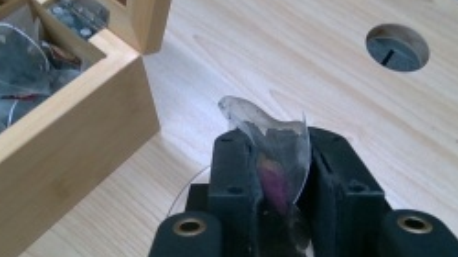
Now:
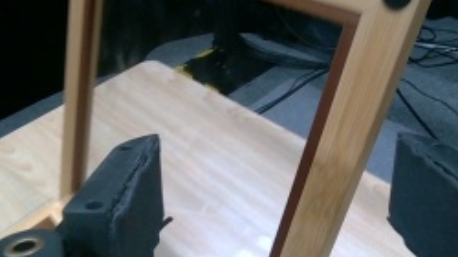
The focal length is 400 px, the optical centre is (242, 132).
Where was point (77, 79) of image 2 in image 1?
out of view
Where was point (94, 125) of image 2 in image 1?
out of view
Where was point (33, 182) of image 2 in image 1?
out of view
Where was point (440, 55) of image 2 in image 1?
out of view
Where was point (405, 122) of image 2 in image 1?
out of view
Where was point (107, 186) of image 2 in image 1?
on the gripper
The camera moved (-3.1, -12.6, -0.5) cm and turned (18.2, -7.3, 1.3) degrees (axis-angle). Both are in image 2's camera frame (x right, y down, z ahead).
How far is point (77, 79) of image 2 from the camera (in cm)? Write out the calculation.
In image 1: out of view, so can't triangulate
Depth ≈ 27.8 cm
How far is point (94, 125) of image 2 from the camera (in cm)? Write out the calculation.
In image 1: out of view, so can't triangulate
Depth ≈ 28.9 cm
